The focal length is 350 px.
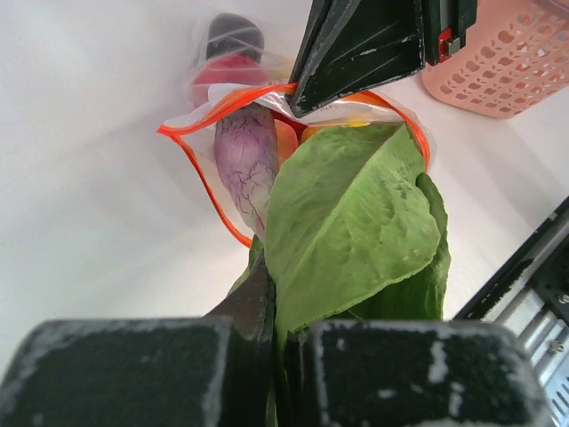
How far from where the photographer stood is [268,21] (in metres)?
0.433

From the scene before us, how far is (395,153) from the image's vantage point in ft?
0.435

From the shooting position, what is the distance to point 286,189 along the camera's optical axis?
0.395 feet

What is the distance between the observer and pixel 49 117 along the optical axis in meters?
0.325

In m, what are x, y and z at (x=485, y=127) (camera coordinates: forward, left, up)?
(0.465, -0.270, 0.117)

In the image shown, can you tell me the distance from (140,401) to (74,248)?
31.3 cm

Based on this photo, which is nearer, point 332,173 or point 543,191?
point 332,173

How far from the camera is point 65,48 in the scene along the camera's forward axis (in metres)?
0.353

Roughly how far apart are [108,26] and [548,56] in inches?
18.36

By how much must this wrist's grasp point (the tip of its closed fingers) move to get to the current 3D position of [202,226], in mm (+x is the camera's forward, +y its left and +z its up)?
(177, 78, 7)

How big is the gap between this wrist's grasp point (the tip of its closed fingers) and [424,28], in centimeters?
13.9

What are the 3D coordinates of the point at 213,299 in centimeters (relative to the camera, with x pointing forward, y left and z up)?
(30.6, 6.5, -7.5)

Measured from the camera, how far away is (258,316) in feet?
0.257

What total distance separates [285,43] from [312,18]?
26.0 cm

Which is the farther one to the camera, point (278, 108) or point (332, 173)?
point (278, 108)

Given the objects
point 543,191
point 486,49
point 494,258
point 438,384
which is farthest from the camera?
point 543,191

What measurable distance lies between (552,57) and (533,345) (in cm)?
30.3

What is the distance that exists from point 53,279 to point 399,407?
0.325 metres

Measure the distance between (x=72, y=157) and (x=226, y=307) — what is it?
1.003 feet

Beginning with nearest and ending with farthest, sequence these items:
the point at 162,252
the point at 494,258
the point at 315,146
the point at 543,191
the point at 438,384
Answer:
the point at 438,384 < the point at 315,146 < the point at 162,252 < the point at 494,258 < the point at 543,191

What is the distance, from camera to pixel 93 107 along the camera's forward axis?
33.9 centimetres

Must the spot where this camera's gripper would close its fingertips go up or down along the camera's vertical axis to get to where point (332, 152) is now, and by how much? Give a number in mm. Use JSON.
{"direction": "up", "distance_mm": 42}

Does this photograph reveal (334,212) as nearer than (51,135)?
Yes

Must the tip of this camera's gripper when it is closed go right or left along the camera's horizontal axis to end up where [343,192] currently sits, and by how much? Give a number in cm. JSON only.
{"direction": "right", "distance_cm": 1.9}

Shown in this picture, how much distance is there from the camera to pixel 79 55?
0.354 metres

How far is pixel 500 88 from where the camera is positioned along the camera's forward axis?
16.08 inches

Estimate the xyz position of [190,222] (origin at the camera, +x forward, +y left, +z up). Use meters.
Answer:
(0.324, 0.090, -0.008)
